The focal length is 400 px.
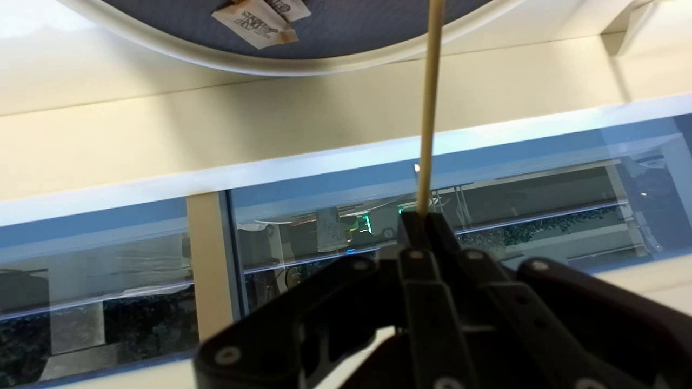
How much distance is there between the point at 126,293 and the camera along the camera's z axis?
2.930 feet

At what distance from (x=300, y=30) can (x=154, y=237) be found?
0.475 metres

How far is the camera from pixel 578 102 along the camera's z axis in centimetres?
50.0

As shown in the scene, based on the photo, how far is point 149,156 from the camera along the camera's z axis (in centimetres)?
45.4

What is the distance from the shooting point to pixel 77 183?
1.455ft

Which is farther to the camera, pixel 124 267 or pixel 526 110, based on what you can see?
pixel 124 267

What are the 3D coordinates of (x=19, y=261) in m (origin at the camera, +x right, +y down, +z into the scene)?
(-0.562, 0.113, 0.678)

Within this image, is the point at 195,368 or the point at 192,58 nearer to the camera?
the point at 195,368

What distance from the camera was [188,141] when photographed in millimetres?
459

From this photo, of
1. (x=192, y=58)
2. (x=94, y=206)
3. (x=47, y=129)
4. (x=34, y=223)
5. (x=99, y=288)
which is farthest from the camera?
(x=99, y=288)

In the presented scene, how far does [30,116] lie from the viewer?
44.4cm

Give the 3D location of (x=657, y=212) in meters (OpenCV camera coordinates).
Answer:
(0.651, 0.035, 0.839)

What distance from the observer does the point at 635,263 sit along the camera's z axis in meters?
0.551

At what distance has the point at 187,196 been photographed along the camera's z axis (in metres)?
0.540

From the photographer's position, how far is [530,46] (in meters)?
0.501

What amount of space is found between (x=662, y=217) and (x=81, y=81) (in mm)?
1034

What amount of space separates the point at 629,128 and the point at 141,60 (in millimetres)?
784

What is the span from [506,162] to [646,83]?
9.46 inches

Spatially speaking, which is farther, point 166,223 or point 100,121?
point 166,223

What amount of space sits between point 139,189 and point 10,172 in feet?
0.420

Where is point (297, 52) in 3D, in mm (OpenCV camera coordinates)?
(-51, -143, 395)

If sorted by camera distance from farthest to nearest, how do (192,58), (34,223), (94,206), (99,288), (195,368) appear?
1. (99,288)
2. (34,223)
3. (94,206)
4. (192,58)
5. (195,368)

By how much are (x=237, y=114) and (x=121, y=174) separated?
0.479 feet
